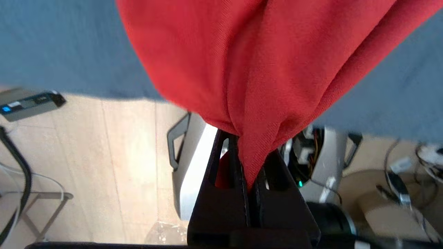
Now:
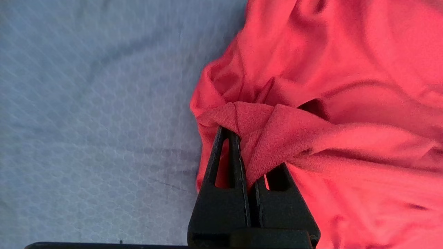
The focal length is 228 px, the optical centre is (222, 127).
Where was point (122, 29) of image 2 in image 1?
out of view
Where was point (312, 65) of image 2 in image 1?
out of view
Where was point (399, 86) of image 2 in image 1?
out of view
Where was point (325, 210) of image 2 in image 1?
out of view
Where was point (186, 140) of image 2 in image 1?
out of view
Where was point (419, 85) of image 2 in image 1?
out of view
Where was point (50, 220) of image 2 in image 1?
out of view
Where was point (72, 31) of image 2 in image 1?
out of view
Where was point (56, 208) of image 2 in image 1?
out of view
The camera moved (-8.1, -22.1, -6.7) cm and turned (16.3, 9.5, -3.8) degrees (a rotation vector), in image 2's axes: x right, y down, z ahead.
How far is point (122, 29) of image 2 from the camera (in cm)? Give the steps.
Same point in image 1: out of view, so can't triangulate
Depth by eye ≈ 14.4 cm
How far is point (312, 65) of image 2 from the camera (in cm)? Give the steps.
Same point in image 1: out of view, so can't triangulate
Depth by eye ≈ 14.0 cm
